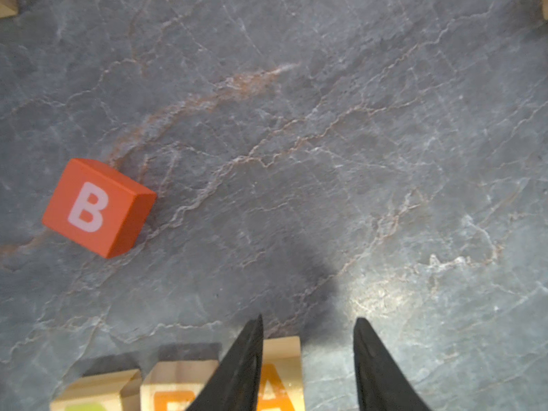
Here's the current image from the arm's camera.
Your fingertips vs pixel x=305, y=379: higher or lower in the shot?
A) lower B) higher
B
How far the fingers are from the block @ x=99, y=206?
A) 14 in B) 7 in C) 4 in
C
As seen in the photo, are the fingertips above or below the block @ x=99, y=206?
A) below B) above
A
